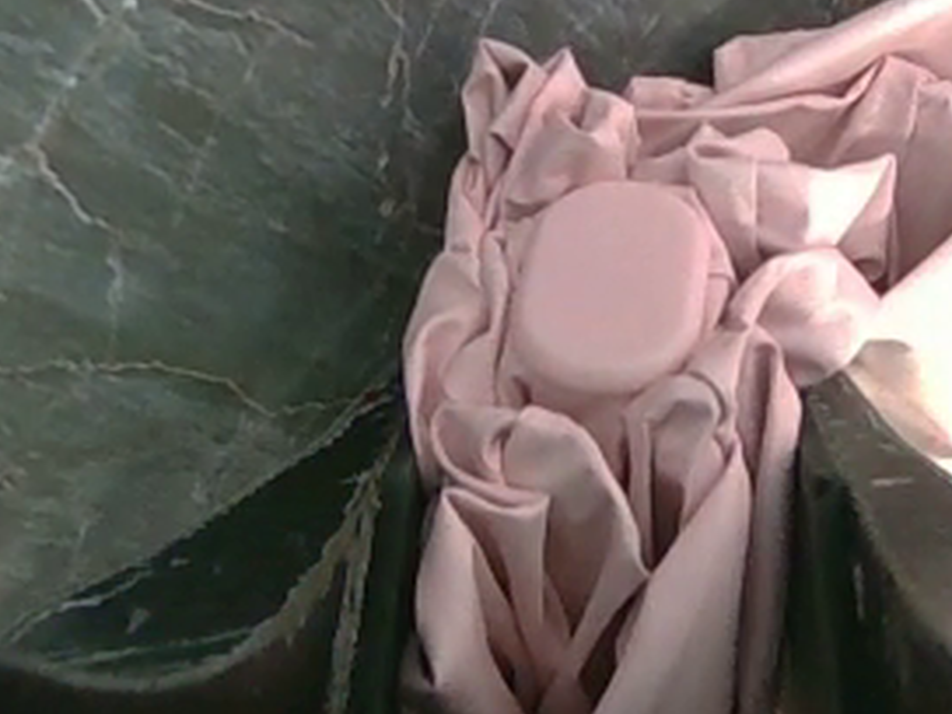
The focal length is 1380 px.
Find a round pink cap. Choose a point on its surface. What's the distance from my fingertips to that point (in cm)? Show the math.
Where the fingertips would meet: at (615, 374), depth: about 14.9 cm
Round pink cap: at (621, 288), depth: about 11.1 cm
Forward = object depth - fingertip depth = 11.1 - 14.9 = -3.8 cm
Right of the fingertips: about 0.1 cm
Down from the fingertips: about -1.2 cm
Total distance = sqrt(forward^2 + right^2 + down^2) = sqrt((-3.8)^2 + 0.1^2 + (-1.2)^2) = 4.0 cm
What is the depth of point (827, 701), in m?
0.10
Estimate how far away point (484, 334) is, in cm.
11.6
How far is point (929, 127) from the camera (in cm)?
13.3
